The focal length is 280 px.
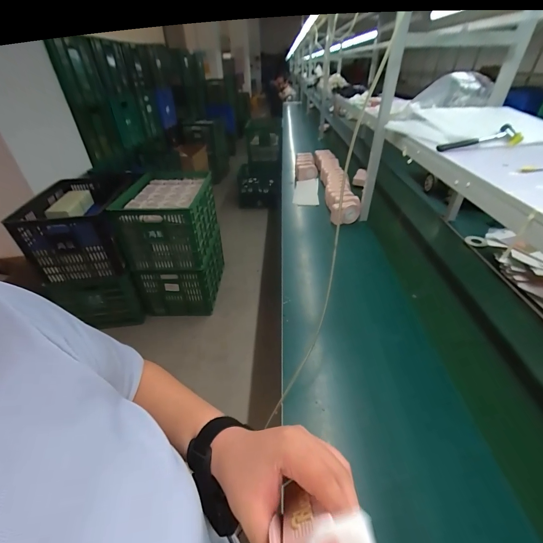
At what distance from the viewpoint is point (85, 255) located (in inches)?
58.26

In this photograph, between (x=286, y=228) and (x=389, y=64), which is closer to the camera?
(x=389, y=64)

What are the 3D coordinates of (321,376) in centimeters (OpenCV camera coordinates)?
(13.3, 28.0, 73.5)

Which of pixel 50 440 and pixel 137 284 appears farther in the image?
pixel 137 284

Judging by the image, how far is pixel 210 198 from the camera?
1.842 meters

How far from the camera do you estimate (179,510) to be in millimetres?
212

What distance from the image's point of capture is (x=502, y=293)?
1.080 m

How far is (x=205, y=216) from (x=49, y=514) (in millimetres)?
1705

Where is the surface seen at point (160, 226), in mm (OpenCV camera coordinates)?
(-596, -241, 1488)

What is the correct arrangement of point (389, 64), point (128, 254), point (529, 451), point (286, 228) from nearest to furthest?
point (529, 451) < point (389, 64) < point (286, 228) < point (128, 254)

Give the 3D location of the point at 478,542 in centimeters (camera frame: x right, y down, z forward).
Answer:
(36.8, 48.1, 49.2)

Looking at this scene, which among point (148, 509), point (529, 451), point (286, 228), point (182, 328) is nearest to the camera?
point (148, 509)

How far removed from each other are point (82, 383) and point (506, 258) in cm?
128.4

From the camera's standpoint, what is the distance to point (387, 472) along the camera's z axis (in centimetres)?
58.3

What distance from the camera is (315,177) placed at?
5.834 feet

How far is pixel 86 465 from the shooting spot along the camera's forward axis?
18.3 cm

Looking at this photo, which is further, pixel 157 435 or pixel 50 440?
pixel 157 435

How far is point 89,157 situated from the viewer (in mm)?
2168

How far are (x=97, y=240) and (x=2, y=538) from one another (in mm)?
1572

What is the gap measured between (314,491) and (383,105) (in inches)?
49.10

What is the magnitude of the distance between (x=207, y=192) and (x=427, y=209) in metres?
1.373

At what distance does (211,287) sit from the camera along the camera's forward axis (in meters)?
1.864

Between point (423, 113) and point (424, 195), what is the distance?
76.1cm
